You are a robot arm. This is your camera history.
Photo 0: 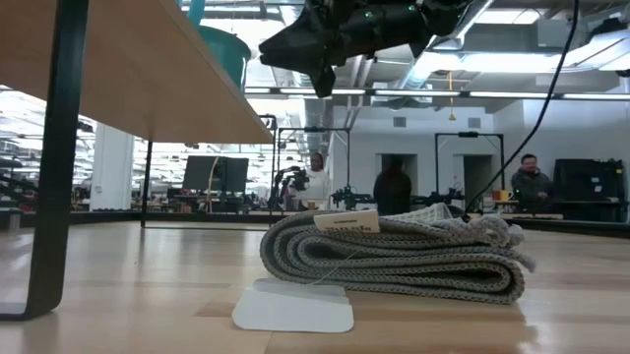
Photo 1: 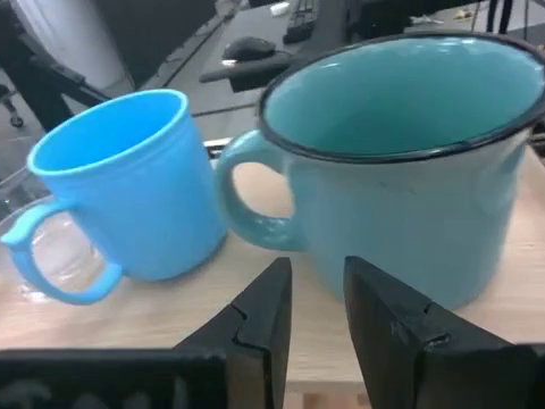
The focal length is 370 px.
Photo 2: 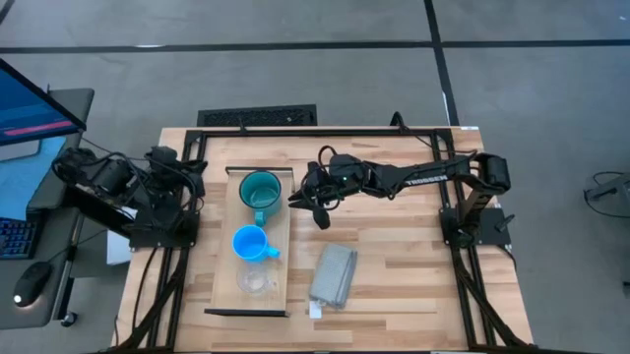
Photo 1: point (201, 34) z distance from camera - 3957 millimeters
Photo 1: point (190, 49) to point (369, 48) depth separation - 3691 millimeters
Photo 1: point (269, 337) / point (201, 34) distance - 4377 millimeters
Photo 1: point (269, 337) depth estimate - 61 millimeters
